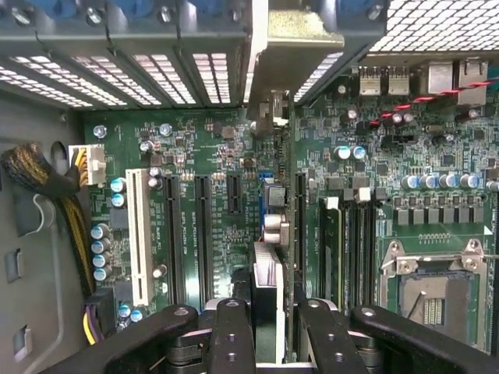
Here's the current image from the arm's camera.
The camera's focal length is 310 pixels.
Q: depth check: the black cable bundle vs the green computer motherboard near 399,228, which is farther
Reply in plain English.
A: Ranking the black cable bundle and the green computer motherboard near 399,228 by depth, the farther comes out as the green computer motherboard.
